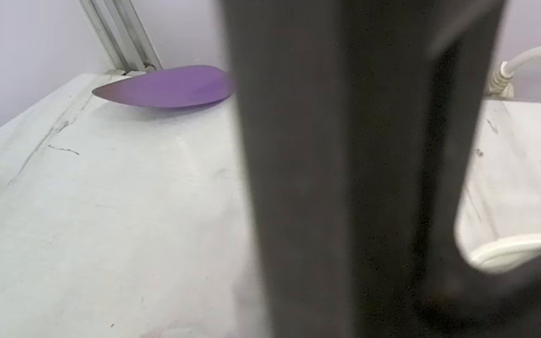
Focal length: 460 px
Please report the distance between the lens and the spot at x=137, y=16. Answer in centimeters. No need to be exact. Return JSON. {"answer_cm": 56}
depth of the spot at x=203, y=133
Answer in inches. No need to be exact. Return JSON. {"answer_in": 14}
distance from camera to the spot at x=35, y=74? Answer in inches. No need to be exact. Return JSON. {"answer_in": 20}
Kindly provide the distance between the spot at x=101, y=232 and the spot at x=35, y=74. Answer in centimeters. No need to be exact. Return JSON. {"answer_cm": 25}
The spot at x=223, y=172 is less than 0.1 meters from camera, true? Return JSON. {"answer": false}
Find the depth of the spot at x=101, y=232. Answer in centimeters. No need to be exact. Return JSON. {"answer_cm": 30}
